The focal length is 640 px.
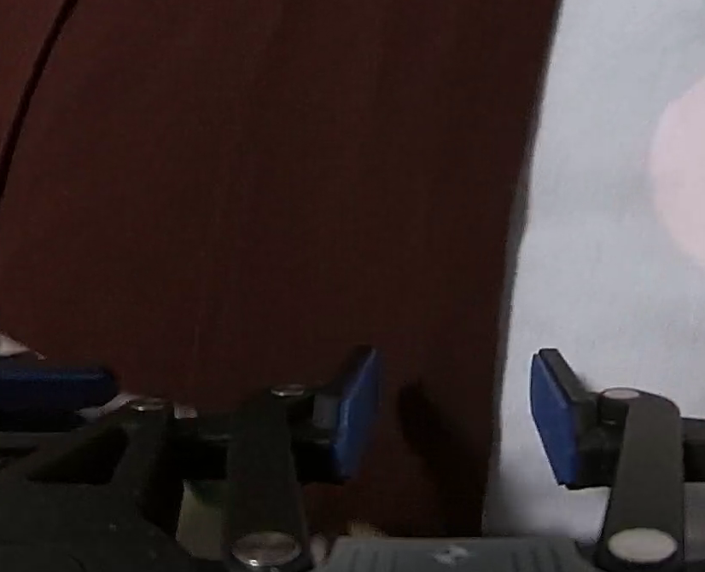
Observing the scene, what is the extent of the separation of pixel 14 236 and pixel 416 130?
242 mm

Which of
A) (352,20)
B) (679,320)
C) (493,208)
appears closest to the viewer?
(679,320)

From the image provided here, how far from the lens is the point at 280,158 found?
0.248 meters

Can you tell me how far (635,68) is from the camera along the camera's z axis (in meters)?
0.196

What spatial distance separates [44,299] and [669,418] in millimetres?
297

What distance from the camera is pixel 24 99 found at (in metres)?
0.337

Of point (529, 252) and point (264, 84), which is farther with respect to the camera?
point (264, 84)

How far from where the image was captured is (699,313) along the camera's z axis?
17.4 centimetres

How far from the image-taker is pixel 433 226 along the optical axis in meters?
0.213

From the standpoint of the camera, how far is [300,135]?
0.246 meters

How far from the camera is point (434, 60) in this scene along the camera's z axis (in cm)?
22.4

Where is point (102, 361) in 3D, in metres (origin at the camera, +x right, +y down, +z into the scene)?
(-0.114, 0.036, 0.271)

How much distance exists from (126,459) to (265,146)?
0.625ft

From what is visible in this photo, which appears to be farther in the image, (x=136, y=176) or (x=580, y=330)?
(x=136, y=176)

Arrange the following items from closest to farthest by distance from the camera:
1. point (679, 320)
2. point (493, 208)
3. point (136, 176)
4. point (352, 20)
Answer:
point (679, 320) → point (493, 208) → point (352, 20) → point (136, 176)

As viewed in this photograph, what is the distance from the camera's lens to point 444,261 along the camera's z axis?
21.0 centimetres

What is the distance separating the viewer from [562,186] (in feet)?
0.658

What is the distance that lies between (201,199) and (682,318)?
0.193m

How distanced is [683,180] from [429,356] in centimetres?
10.1

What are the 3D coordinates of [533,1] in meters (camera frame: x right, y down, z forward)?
(0.066, -0.107, 0.213)

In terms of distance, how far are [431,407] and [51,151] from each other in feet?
0.851

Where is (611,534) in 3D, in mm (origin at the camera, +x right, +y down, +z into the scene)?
(26, 27, 60)
